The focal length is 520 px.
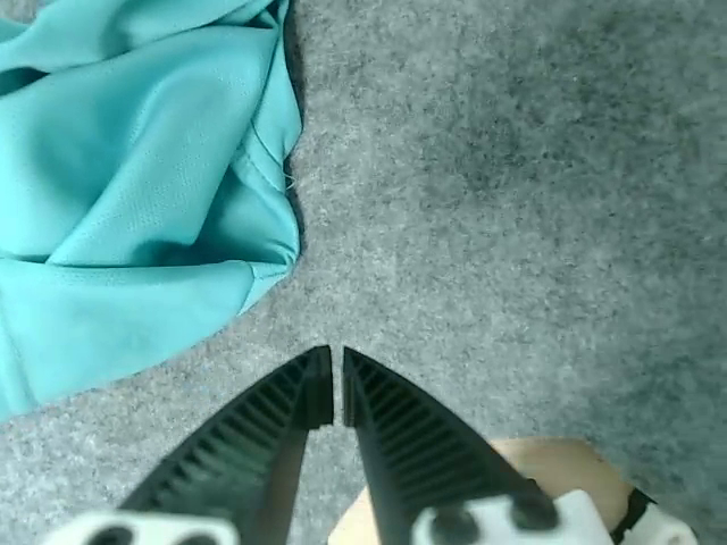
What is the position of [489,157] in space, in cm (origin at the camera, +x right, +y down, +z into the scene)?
(5.4, -4.4, 20.4)

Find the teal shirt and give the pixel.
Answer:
(126, 170)

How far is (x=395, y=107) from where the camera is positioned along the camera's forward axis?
0.656ft

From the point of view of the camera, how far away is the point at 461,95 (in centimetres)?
19.8

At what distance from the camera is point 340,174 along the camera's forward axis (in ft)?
0.69

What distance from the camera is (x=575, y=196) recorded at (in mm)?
207

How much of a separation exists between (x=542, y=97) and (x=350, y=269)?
10.1cm

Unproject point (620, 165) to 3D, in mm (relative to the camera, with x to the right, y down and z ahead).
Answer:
(105, -40, 203)

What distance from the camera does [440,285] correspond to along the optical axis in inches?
8.69

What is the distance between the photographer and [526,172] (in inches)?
8.09

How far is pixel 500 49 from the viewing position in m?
0.19

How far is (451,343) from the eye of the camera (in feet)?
0.75

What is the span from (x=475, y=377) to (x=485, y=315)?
0.03m

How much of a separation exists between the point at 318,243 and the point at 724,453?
8.36 inches

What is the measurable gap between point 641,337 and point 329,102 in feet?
0.54
